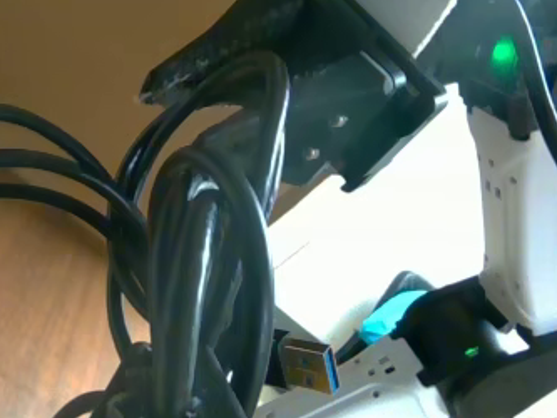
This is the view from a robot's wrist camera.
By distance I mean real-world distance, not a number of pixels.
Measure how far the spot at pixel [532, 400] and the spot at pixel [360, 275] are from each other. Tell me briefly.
The distance is about 247.5 centimetres.
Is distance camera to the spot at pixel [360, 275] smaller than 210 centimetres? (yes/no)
No
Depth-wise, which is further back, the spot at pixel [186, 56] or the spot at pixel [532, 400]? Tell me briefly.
The spot at pixel [532, 400] is further.
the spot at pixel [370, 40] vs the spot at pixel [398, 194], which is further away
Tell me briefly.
The spot at pixel [398, 194].
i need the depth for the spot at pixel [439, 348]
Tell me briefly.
About 46.5 centimetres.
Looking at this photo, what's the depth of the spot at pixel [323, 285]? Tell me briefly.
I'd say 292.9 centimetres.
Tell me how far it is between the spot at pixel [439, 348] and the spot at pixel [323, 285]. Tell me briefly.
They're about 248.2 centimetres apart.
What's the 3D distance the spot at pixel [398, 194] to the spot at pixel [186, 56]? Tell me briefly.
Straight line: 263.9 centimetres.
